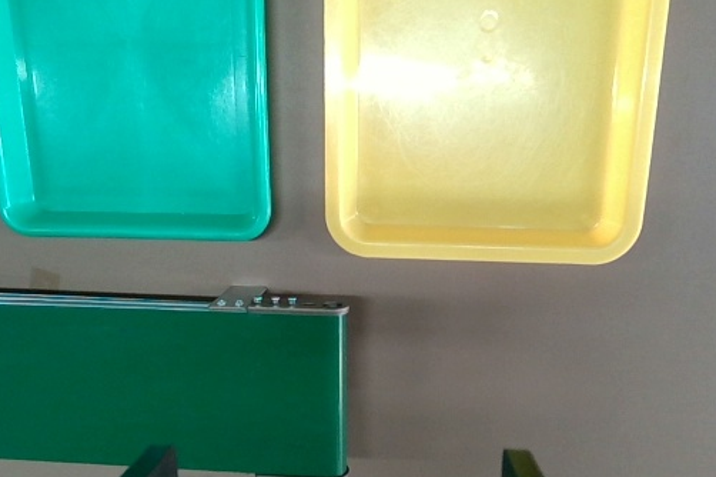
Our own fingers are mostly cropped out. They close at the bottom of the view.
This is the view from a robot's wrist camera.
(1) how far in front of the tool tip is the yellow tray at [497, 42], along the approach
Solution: Roughly 31 cm ahead of the tips.
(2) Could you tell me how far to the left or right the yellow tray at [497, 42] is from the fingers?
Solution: 11 cm to the right, more or less.
